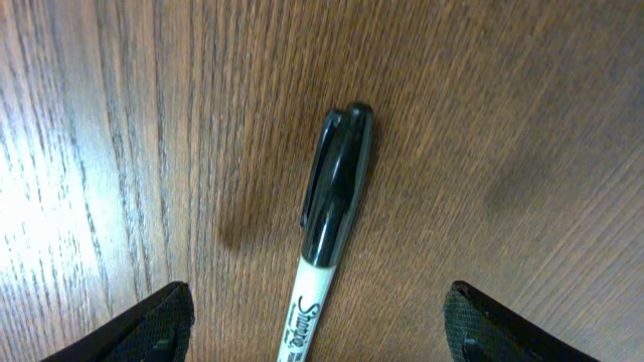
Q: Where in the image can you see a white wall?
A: no white wall in this image
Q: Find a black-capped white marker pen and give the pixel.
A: (332, 221)
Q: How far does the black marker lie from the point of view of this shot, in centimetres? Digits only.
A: 9.2
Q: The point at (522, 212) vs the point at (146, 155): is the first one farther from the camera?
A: yes
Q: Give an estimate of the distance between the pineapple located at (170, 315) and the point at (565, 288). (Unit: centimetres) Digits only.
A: no pineapple in view
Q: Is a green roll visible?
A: no
